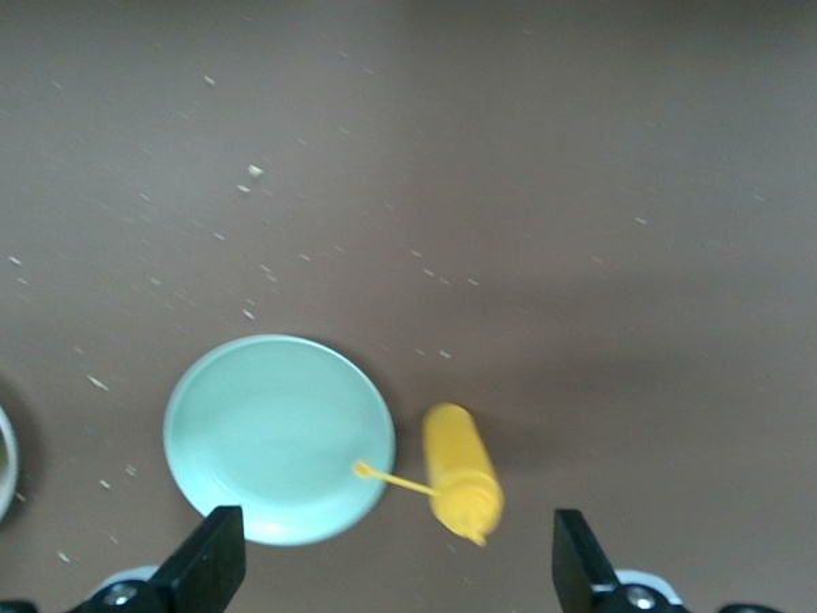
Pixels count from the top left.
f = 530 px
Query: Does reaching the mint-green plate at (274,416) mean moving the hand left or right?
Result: left
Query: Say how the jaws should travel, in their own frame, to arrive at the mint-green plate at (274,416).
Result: left by 13.8 centimeters; down by 5.7 centimeters; forward by 31.8 centimeters
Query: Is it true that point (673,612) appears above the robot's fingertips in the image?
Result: no
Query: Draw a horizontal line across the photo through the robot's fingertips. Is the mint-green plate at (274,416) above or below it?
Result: above
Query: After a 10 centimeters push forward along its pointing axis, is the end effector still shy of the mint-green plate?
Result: yes
